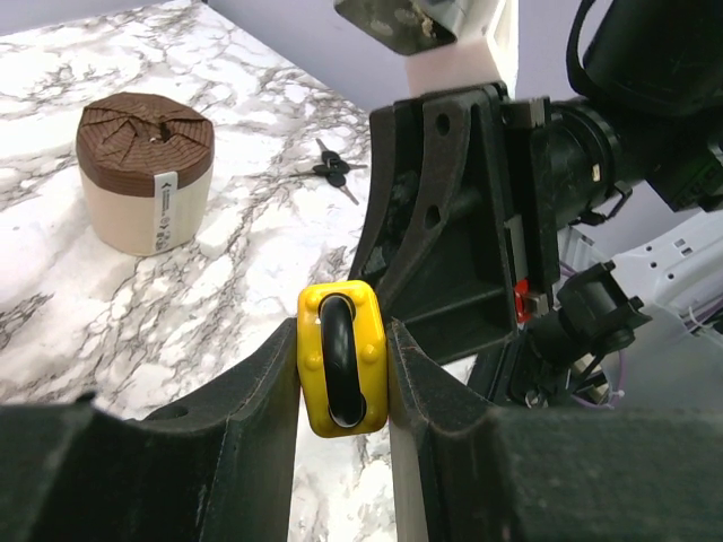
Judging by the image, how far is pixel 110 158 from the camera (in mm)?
354

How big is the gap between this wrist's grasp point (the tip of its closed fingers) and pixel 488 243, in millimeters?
66

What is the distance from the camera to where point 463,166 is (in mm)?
154

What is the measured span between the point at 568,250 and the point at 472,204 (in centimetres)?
64.9

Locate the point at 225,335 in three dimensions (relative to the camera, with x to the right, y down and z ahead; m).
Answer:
(-0.133, 0.057, 0.423)

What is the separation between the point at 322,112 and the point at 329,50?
141 mm

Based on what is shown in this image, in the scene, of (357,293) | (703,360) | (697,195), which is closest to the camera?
(357,293)

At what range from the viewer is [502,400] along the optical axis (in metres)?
0.501

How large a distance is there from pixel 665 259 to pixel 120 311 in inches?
20.53

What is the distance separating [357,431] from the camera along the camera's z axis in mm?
123

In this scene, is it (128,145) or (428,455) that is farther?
(128,145)

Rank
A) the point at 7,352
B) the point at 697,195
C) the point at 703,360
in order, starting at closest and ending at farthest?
1. the point at 697,195
2. the point at 7,352
3. the point at 703,360

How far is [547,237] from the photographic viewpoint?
172 mm

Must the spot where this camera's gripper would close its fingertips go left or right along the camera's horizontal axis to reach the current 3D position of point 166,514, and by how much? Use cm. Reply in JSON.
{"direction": "left", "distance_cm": 1.8}

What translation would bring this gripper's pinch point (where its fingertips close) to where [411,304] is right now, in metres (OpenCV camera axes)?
(0.025, -0.008, 0.022)

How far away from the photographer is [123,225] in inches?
15.78

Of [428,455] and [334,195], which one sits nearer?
[428,455]

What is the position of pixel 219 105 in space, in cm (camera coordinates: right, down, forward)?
(-20.5, -24.2, 62.2)

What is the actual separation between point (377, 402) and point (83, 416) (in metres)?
0.092

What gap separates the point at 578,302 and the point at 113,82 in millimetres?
632

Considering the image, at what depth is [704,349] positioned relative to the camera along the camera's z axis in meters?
0.724

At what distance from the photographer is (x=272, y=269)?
491mm

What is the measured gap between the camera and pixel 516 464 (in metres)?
0.036

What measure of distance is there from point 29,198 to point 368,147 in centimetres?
45.0

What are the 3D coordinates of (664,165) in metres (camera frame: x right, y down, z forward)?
(0.156, -0.058, 0.227)

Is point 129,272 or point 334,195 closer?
point 129,272

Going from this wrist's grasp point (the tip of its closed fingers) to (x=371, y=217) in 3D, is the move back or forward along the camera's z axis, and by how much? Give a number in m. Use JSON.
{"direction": "forward", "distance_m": 0.048}
